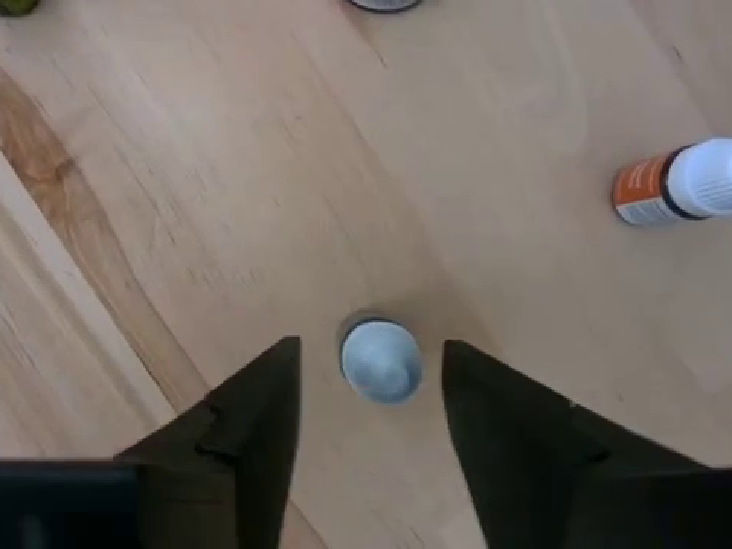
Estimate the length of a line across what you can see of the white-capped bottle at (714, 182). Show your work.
Real size: about 1.7 cm
Edge pixels: (708, 141), (719, 215)
Size in pixels = sqrt((719 - 708)^2 + (215 - 141)^2) = 75 px
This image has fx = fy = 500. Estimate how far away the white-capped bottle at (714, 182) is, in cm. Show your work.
Distance = focal length * real size / size in pixels = 500 * 1.7 / 75 = 11.3 cm
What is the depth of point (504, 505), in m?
0.078
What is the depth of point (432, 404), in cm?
15.1
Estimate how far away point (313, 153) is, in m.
0.147
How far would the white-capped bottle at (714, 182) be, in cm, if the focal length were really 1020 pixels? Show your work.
Distance = focal length * real size / size in pixels = 1020 * 1.7 / 75 = 23.1 cm
